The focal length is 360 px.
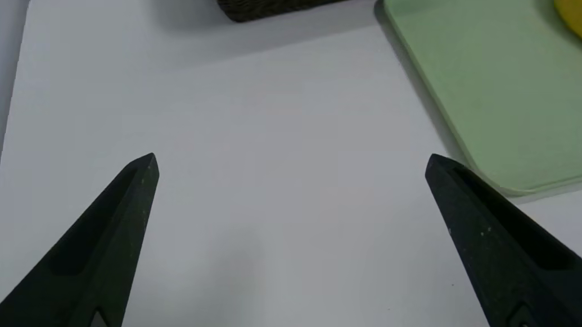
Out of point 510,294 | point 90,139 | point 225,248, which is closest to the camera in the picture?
point 510,294

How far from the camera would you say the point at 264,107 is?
35.6cm

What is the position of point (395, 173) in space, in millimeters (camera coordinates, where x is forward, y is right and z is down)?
(314, 88, 9)

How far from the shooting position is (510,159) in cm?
31.2

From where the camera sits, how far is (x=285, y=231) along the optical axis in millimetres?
292

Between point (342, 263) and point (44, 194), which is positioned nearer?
point (342, 263)

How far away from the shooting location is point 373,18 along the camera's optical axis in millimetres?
409

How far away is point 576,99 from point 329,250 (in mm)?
260

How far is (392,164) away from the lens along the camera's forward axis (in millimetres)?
318

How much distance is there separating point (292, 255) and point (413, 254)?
0.091m

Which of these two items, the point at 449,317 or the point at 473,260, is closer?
the point at 473,260

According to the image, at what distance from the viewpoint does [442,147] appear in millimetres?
324

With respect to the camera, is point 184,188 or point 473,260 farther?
point 184,188

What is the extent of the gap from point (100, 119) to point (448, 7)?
387 millimetres

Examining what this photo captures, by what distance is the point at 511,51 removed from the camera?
37.0cm

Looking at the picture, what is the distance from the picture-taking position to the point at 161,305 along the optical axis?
26.7cm

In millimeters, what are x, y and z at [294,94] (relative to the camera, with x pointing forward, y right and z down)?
(361, 3, -67)

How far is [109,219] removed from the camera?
86mm

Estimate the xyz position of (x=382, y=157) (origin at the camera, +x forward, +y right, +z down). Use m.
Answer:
(0.322, 0.078, -0.005)

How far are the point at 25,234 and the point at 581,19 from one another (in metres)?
0.551

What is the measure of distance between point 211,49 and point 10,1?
0.284 m

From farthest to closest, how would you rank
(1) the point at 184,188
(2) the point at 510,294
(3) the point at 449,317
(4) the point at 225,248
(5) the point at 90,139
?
1. (5) the point at 90,139
2. (1) the point at 184,188
3. (4) the point at 225,248
4. (3) the point at 449,317
5. (2) the point at 510,294

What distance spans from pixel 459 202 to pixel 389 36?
0.325 meters
